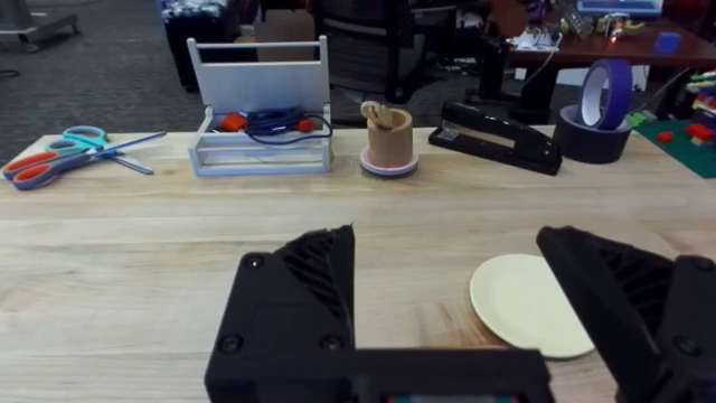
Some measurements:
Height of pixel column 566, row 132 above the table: 34 millimetres.
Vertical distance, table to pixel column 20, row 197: 0 millimetres.
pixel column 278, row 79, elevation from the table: 96 millimetres.
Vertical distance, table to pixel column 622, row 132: 47 millimetres.
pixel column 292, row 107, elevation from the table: 51 millimetres.
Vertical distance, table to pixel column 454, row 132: 18 millimetres.
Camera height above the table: 295 millimetres.
